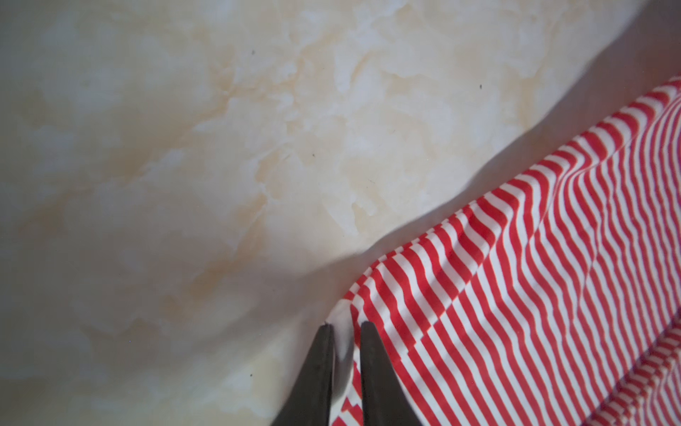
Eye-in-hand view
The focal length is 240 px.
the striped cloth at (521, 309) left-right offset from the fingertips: 10 centimetres to the right
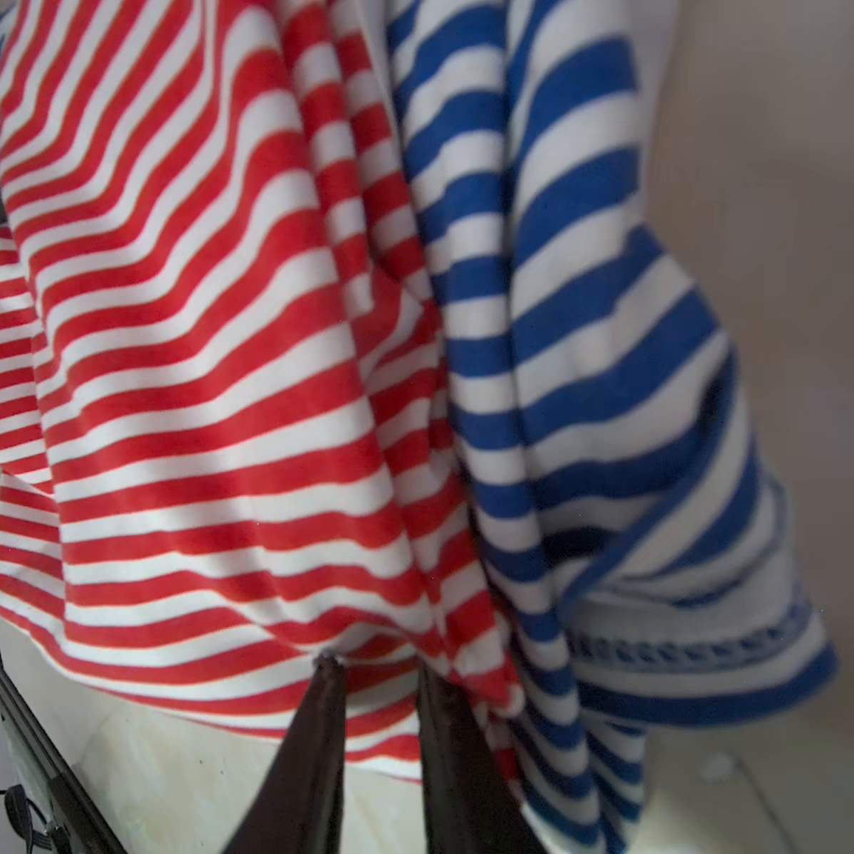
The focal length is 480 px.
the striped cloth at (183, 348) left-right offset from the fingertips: 4 centimetres to the left
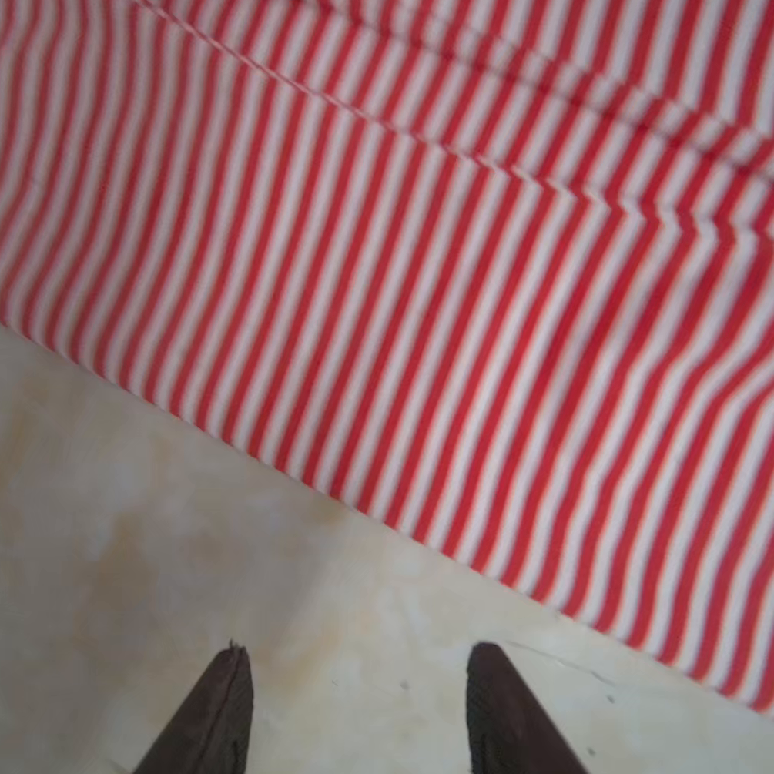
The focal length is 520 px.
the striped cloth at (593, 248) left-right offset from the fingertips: 7 centimetres to the right
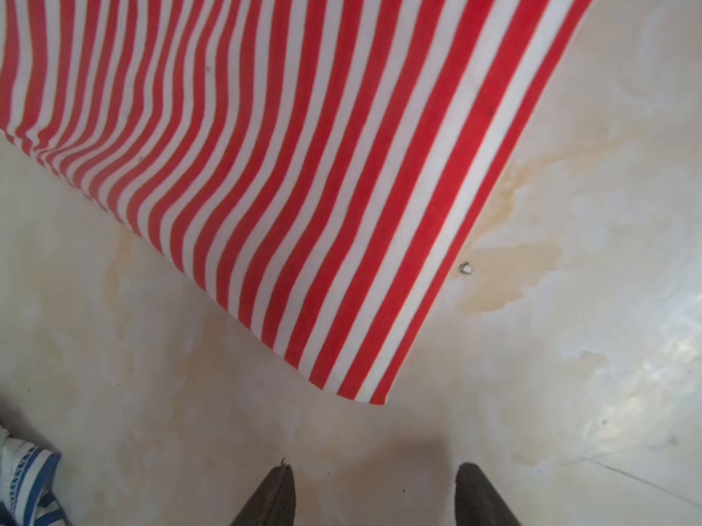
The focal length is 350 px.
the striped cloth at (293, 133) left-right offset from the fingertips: 2 centimetres to the left
